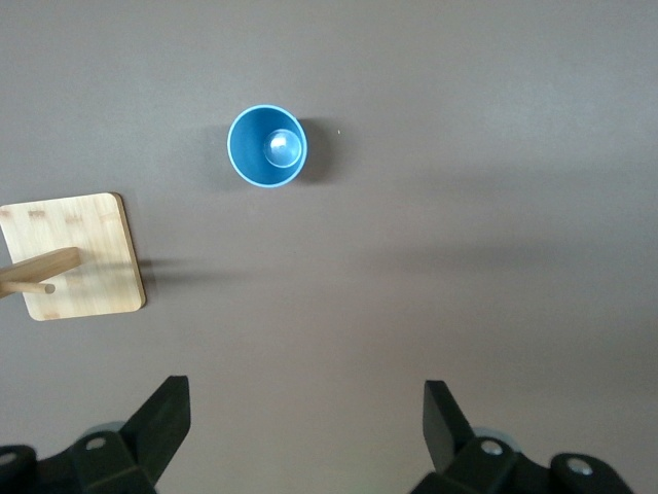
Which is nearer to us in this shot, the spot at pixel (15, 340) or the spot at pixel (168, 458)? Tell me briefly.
The spot at pixel (168, 458) is closest.
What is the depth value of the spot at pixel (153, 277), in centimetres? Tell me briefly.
I'd say 53.7 cm.
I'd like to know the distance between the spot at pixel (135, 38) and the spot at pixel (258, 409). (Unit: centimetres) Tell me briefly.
It comes to 51.0 cm.
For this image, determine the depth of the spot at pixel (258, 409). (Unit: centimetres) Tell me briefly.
About 58.1 cm.
